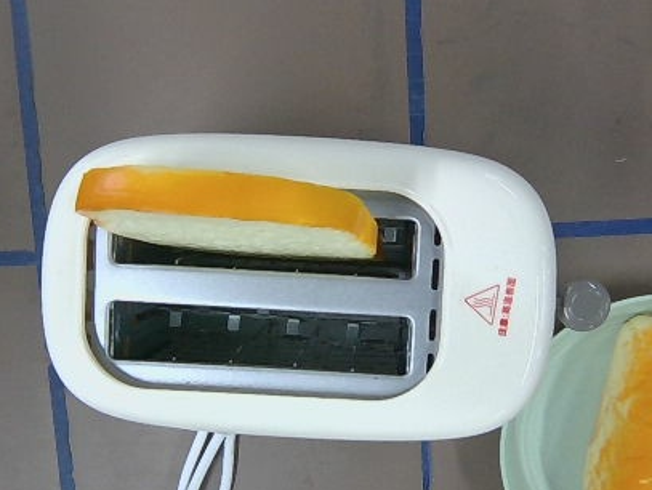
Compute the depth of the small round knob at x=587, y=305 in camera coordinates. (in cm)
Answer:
About 32.6 centimeters.
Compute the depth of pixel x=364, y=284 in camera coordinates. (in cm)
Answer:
About 31.9 centimeters.
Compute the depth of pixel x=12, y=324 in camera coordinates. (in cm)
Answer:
About 50.7 centimeters.
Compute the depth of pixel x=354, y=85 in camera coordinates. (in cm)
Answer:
About 46.9 centimeters.
